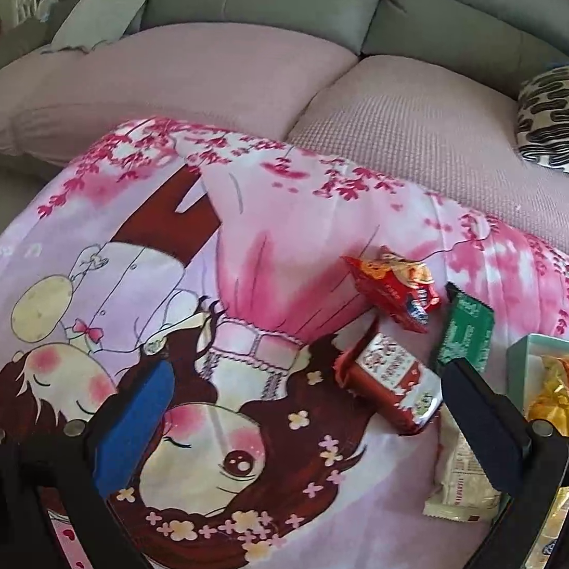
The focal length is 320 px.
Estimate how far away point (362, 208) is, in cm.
29.7
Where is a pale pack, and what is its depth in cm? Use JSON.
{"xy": [460, 478], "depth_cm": 15.8}
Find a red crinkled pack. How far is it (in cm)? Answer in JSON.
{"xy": [392, 288], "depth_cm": 20.4}
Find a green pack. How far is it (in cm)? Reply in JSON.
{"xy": [465, 330], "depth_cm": 21.4}
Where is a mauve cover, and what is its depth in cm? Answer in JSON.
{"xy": [411, 130], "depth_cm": 39.7}
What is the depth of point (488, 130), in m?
0.424
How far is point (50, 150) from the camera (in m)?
0.507
